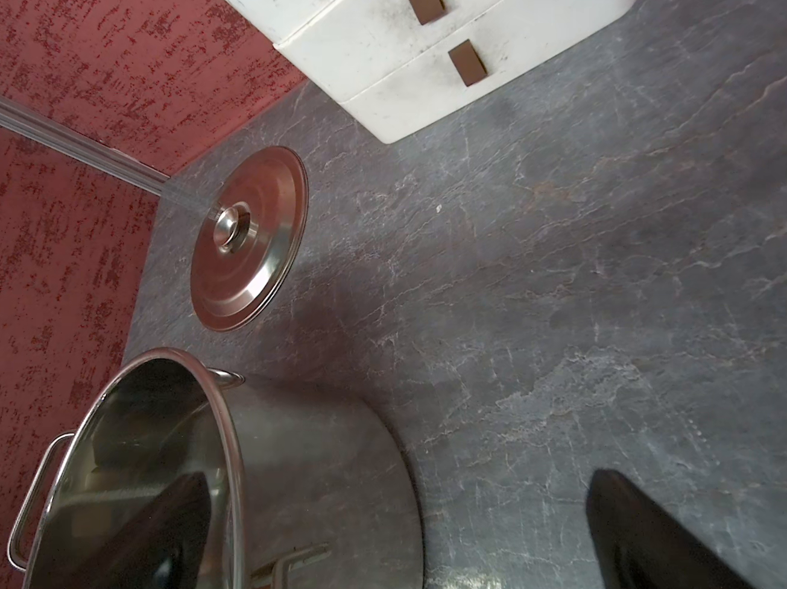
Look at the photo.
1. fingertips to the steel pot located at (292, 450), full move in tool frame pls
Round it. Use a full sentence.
In the gripper's own frame, the offset from the fingertips to the steel pot located at (292, 450) is 2 inches to the left, 4 inches down and 4 inches forward.
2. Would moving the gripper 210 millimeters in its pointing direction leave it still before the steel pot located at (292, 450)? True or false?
false
